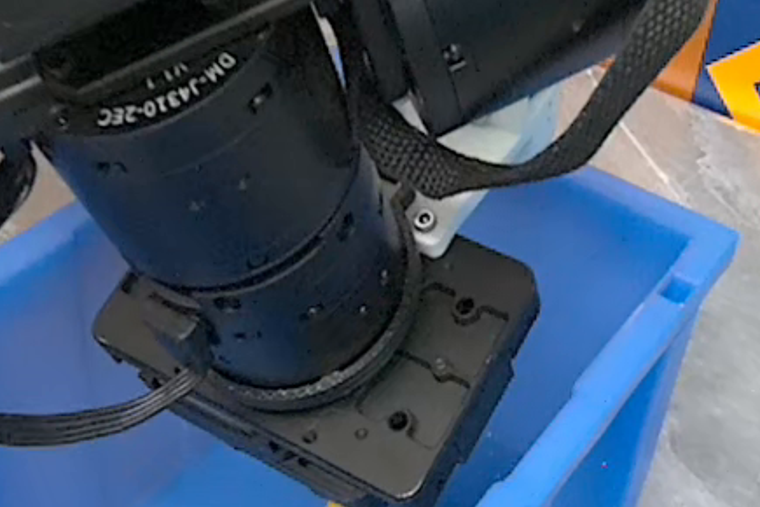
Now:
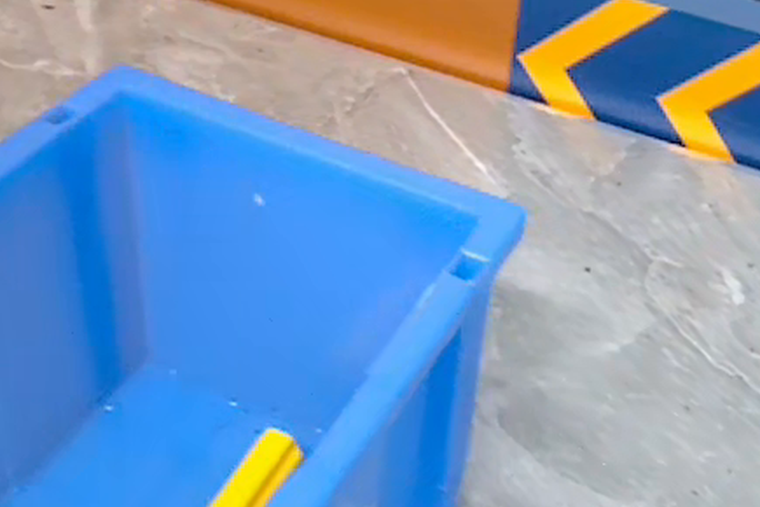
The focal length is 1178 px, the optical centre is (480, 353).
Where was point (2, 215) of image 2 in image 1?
hidden
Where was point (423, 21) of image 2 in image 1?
hidden
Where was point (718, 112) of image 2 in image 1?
out of view
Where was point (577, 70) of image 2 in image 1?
out of view
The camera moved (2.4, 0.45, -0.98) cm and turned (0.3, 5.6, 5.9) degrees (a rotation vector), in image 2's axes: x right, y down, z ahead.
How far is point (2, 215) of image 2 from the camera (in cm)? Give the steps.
Match in image 1: hidden, so can't triangulate
Depth ~ 35.6 cm
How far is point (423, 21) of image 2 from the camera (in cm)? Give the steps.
Match in image 1: hidden, so can't triangulate
Depth ~ 68.8 cm
